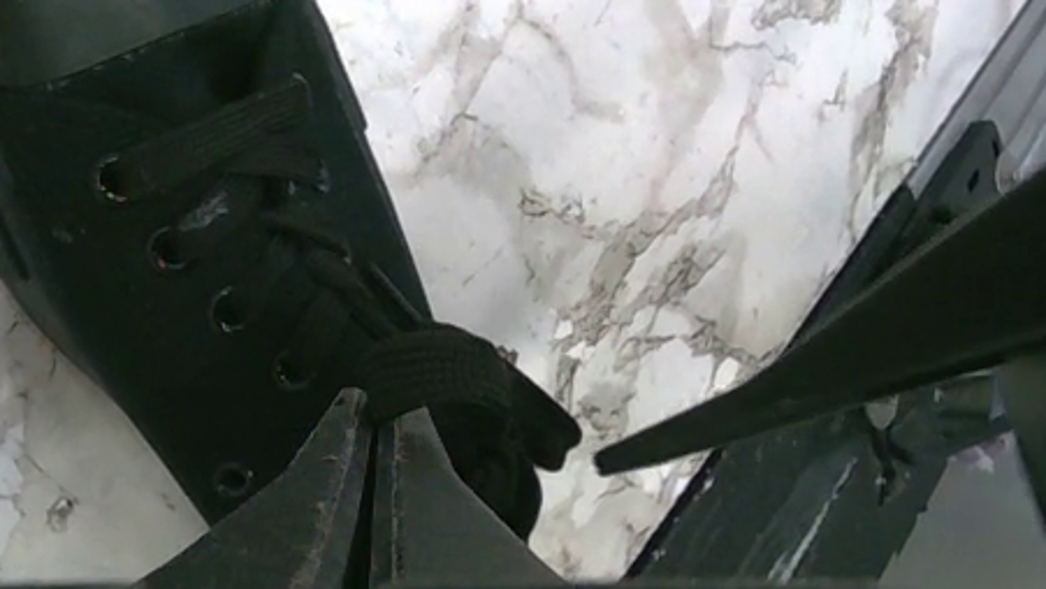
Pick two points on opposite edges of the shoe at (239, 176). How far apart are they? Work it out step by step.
Physical span ≈ 8.4 cm
Edge pixels: (24, 307), (359, 104)
Apparent span = sqrt((359 - 24)^2 + (307 - 104)^2) = 392 px
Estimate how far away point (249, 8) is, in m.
0.198
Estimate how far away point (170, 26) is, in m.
0.184
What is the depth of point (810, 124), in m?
0.421
